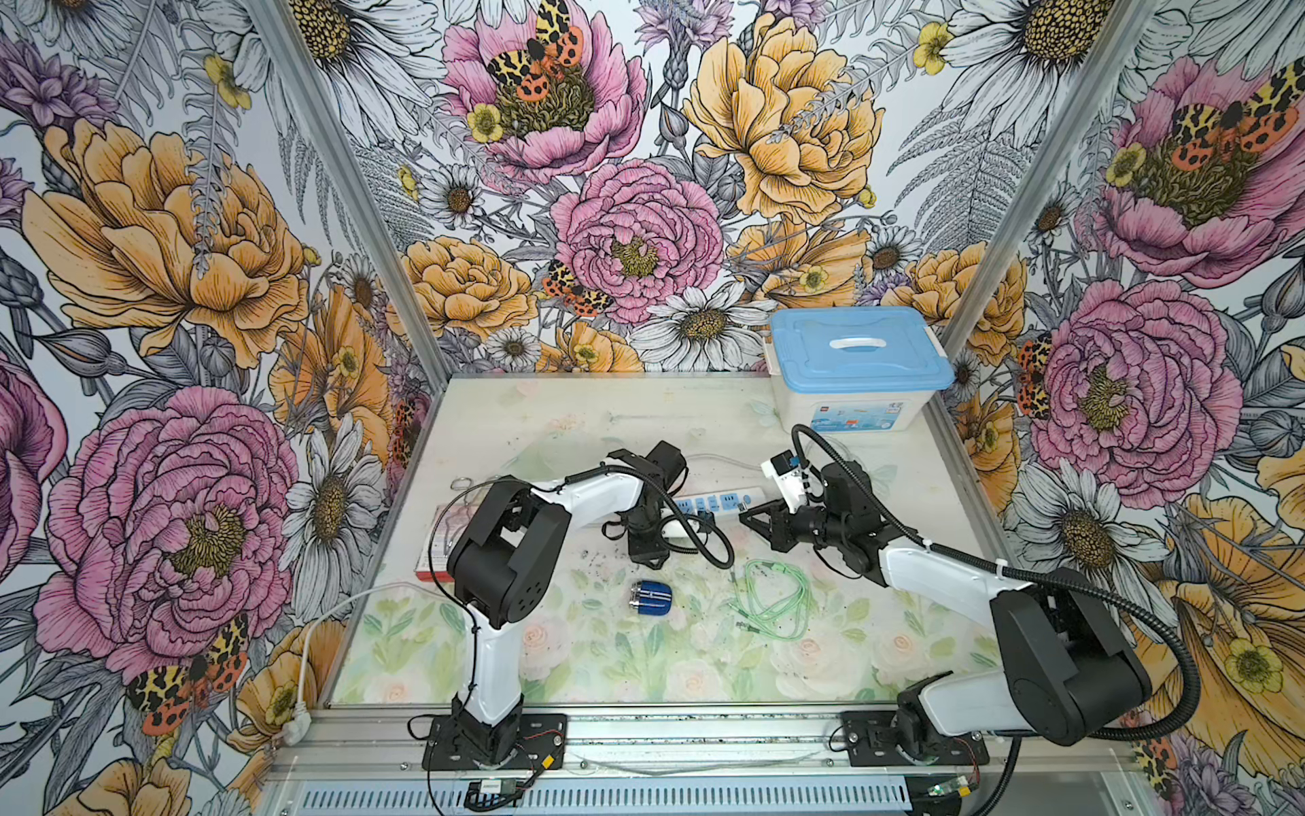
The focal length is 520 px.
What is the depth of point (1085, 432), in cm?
82.9
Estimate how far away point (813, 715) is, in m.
0.79
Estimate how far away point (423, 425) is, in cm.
120.1
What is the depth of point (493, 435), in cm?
112.7
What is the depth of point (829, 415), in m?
1.06
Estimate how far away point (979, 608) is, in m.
0.51
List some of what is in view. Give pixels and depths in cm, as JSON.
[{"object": "blue lidded storage box", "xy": [832, 369], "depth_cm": 101.6}]
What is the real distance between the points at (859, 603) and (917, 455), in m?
0.37
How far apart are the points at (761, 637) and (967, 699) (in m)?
0.33
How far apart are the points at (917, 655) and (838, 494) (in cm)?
34.2
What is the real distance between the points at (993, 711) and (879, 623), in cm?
33.5
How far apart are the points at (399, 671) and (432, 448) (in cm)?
45.3
